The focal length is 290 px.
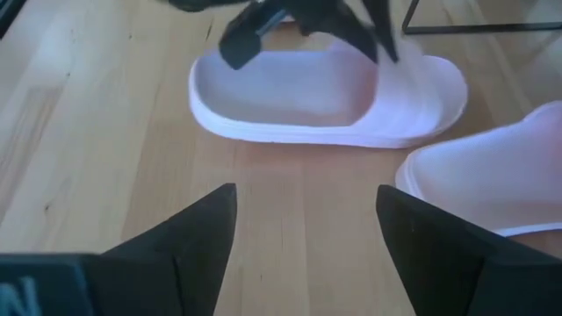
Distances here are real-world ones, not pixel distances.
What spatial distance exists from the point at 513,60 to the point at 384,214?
328 millimetres

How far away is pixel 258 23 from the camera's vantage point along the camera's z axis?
19.6 centimetres

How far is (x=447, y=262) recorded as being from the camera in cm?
6.7

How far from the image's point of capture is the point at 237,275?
0.673 feet

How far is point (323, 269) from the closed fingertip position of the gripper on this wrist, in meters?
0.118

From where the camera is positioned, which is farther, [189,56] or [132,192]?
[189,56]

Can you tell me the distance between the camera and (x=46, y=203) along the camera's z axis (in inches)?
9.09

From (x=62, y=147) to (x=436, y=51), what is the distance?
0.390 m

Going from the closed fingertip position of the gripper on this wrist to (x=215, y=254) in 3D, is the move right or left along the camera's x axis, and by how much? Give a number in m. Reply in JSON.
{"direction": "left", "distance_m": 0.030}

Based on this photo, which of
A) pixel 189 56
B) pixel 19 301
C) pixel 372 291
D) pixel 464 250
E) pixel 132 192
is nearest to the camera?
pixel 19 301

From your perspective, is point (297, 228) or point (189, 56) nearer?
point (297, 228)

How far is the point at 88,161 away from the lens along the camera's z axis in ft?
0.819

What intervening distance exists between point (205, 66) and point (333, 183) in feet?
0.467

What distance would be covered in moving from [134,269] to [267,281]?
168mm

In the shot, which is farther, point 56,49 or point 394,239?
point 56,49

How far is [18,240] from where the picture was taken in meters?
0.217

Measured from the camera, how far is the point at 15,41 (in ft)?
1.058

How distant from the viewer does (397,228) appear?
0.294 ft

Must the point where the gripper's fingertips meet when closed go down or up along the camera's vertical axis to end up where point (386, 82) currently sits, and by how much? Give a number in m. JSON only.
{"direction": "up", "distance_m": 0.076}

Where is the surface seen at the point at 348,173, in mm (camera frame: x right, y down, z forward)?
(58, 13, 243)

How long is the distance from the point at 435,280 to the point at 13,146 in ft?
1.114

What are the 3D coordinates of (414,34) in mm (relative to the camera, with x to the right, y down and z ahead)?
(156, -143, 329)

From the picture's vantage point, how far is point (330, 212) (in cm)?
22.7

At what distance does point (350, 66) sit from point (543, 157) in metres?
0.174

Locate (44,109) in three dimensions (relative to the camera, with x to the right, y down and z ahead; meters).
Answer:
(-0.231, -0.048, 0.277)

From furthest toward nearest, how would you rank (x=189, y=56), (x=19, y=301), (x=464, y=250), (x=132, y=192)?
(x=189, y=56)
(x=132, y=192)
(x=464, y=250)
(x=19, y=301)

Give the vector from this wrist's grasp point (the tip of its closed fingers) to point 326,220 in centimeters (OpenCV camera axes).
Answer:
(2.6, 3.1, 11.5)
